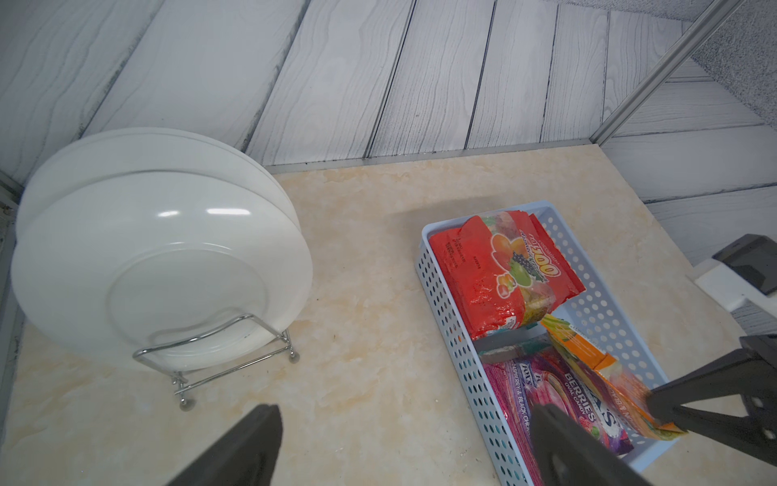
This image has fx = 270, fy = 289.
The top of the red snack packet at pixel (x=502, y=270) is 4.7 inches above the table.
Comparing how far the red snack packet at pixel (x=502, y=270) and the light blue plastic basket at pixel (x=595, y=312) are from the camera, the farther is the light blue plastic basket.
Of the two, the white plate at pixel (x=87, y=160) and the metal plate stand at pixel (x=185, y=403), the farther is the metal plate stand.
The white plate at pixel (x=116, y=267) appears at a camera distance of 7.3 inches.
